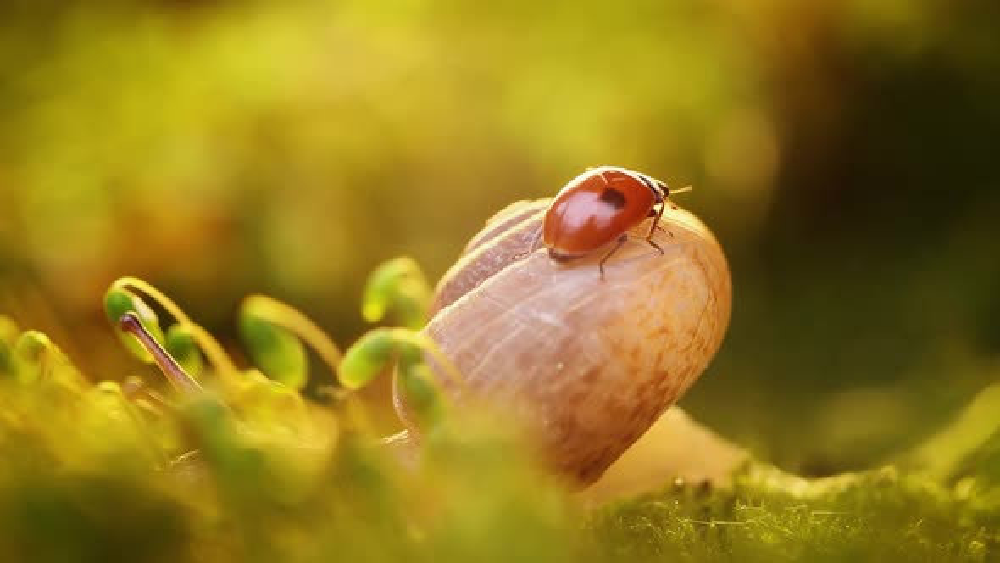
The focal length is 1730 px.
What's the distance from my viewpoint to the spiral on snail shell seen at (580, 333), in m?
0.077 m

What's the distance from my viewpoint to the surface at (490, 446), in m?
0.061 m

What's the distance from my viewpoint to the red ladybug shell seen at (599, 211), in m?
0.078 m

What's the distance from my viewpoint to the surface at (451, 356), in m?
0.078 m

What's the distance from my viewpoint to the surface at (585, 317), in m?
0.077 m

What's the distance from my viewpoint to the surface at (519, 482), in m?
0.060 m

